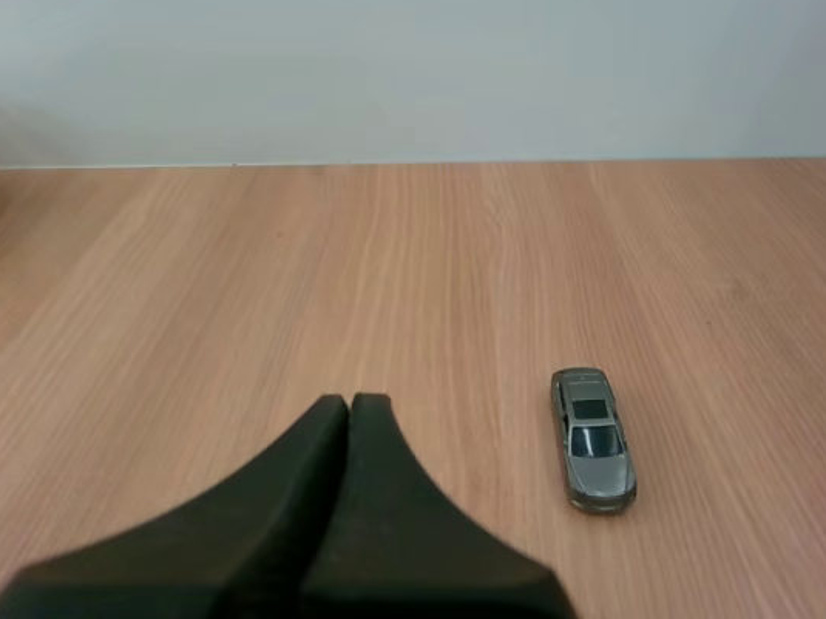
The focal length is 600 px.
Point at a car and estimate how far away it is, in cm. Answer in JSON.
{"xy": [602, 485], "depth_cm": 23.0}
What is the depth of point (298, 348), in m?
0.318
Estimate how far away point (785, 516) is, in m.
0.231
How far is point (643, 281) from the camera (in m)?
0.353
